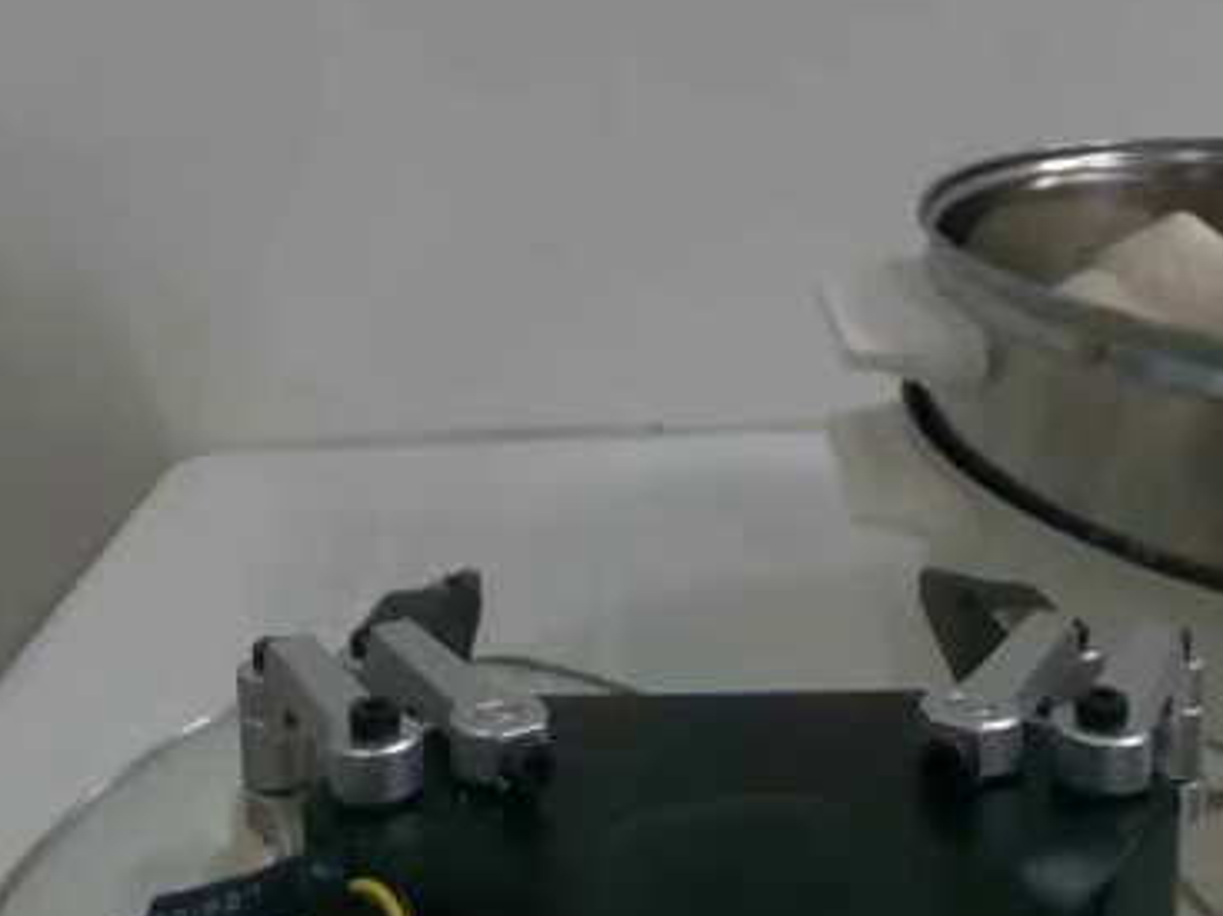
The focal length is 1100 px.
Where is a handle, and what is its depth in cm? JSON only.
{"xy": [908, 334], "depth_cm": 36.4}
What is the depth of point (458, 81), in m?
0.655
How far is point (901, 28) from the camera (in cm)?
65.0
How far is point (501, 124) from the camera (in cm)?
66.4
